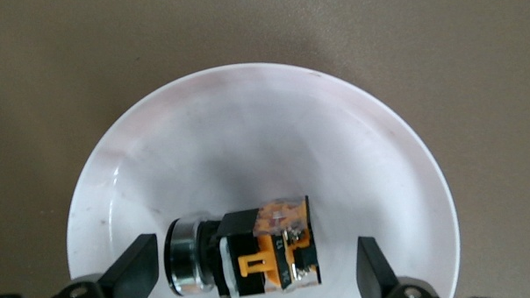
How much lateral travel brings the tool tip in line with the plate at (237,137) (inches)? 0.5 inches to the left
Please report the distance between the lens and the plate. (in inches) 6.6 inches
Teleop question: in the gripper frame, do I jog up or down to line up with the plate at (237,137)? up
